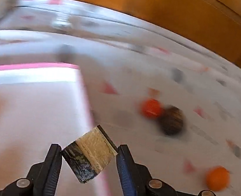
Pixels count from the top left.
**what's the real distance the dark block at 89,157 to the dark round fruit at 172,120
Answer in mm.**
175 mm

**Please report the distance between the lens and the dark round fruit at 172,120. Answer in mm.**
249 mm

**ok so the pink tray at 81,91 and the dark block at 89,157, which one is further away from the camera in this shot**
the pink tray

